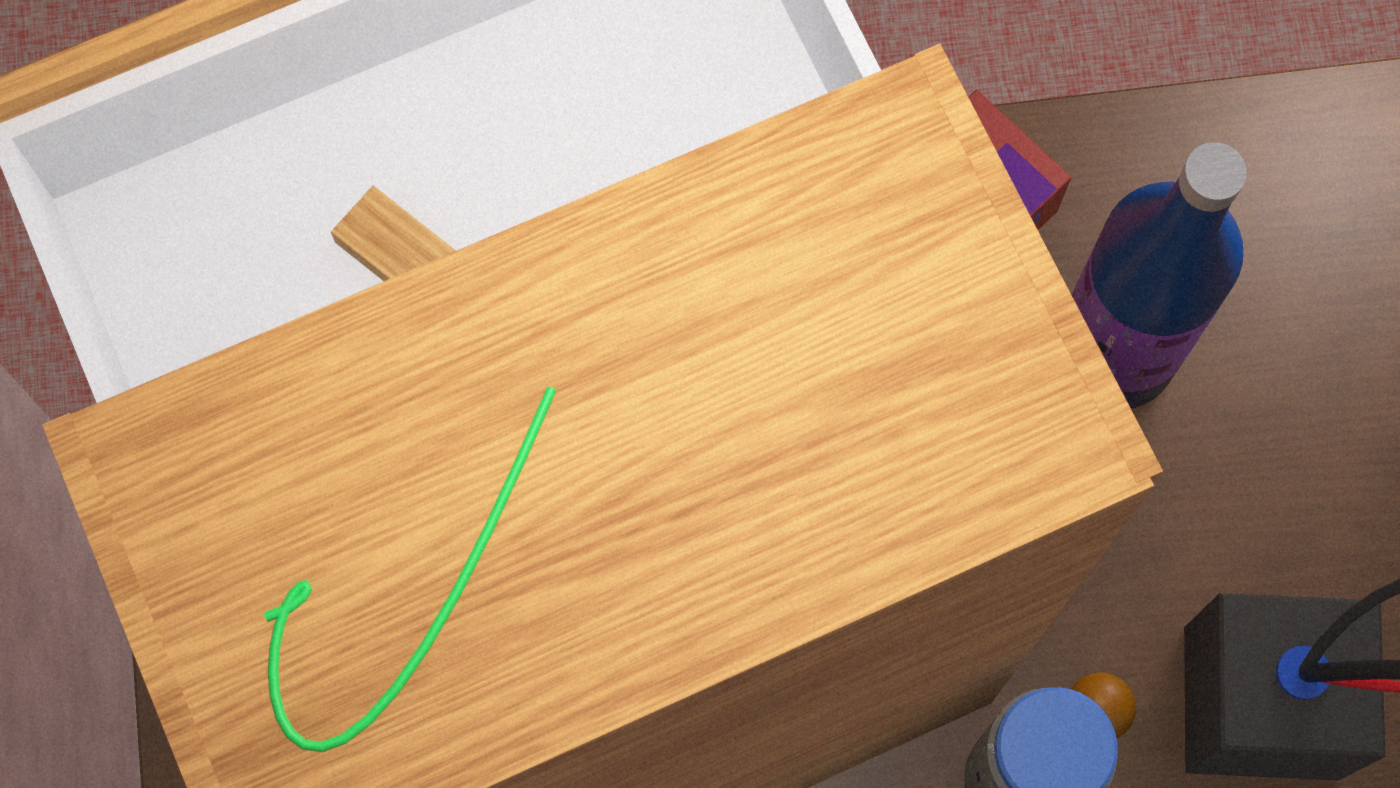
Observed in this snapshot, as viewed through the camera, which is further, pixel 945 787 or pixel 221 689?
pixel 945 787

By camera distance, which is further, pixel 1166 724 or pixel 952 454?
pixel 1166 724

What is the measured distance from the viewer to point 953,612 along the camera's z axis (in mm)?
1036

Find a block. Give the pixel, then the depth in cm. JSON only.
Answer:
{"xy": [386, 237], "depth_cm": 107.1}

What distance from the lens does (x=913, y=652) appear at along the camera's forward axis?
1098mm

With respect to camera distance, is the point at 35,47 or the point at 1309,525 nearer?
the point at 1309,525

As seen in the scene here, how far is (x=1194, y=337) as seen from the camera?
1.394 meters

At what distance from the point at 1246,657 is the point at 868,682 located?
12.88 inches

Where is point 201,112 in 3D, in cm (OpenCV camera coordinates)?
(-21.3, -12.0, 107.5)

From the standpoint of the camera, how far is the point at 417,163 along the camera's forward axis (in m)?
1.096

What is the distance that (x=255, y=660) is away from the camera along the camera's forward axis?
93.4 cm

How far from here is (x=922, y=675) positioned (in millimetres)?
1190

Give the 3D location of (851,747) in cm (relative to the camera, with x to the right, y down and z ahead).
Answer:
(8.1, 19.0, 135.0)

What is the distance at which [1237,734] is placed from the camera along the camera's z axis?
4.445ft

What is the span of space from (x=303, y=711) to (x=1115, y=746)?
1.759 ft

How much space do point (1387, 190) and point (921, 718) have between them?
46.5cm

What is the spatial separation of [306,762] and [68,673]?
1077 millimetres

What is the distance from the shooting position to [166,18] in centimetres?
101.9
